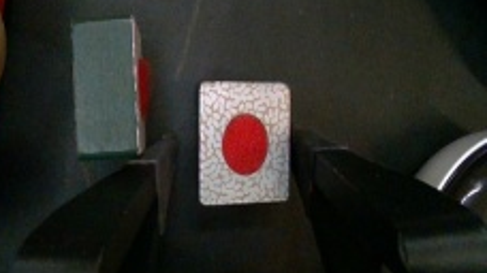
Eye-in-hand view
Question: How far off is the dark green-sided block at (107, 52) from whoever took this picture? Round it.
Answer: Maybe 5 inches.

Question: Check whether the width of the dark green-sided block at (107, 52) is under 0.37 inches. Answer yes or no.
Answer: No.

